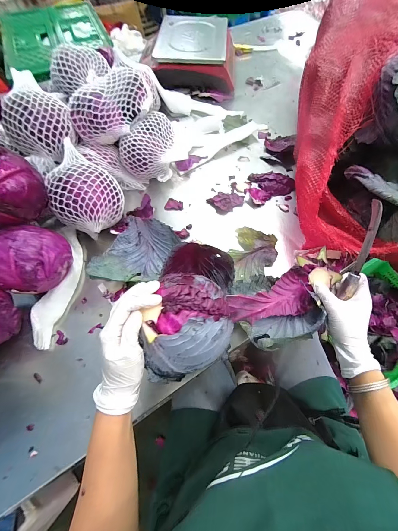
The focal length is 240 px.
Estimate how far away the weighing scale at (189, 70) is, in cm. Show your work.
Edges: (149, 56), (234, 55)
True span ≈ 29.9 cm
Apparent span = √((234 − 149)² + (56 − 55)²) = 85 px
Distance from the camera = focal length × true span / apparent span = 240 × 29.9 / 85 = 84.4 cm
